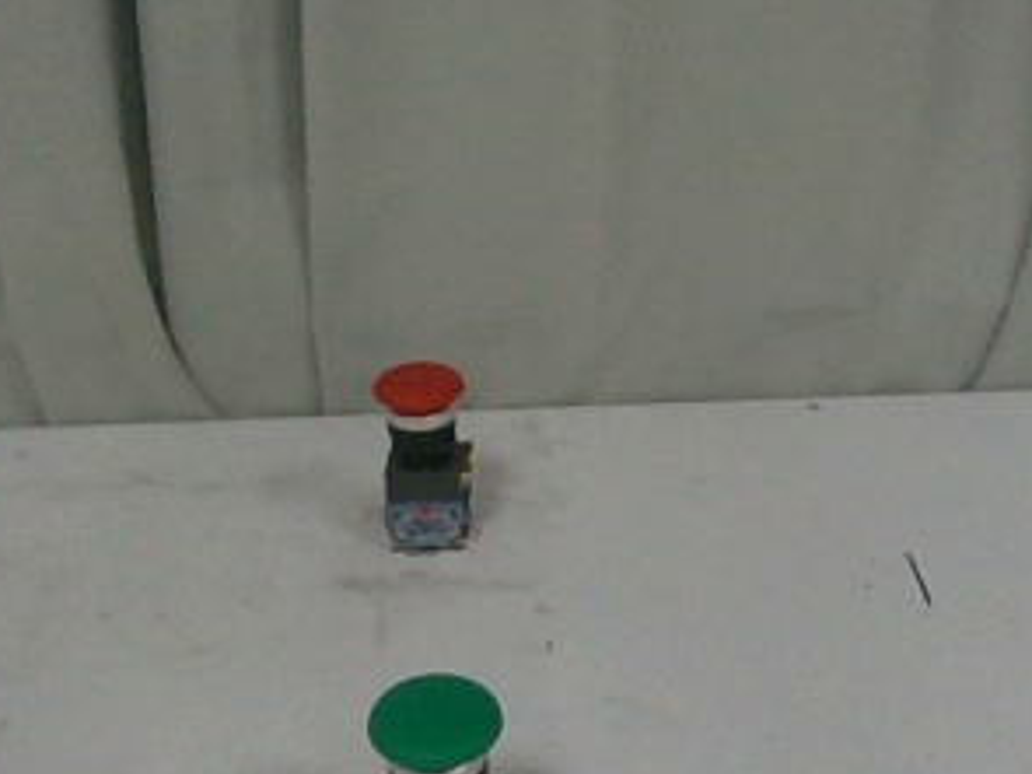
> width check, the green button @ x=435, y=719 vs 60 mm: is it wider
No.
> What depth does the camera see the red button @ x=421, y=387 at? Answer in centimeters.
Its depth is about 58.0 cm.
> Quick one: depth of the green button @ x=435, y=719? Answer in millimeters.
It's 403 mm away.
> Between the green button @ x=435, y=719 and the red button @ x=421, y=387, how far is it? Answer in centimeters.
Around 20.8 cm.
